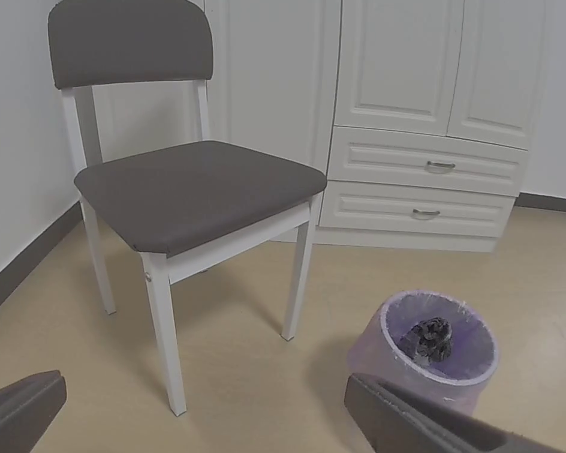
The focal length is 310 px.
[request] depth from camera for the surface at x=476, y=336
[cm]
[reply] roughly 55.8 cm
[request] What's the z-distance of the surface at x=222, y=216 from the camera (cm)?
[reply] roughly 40.8 cm
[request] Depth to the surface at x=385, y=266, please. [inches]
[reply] roughly 44.2 in
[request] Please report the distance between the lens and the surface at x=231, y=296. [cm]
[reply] roughly 90.1 cm
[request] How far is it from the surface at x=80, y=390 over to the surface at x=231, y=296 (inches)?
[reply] roughly 19.2 in
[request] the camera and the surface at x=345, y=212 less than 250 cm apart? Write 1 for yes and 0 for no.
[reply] 1
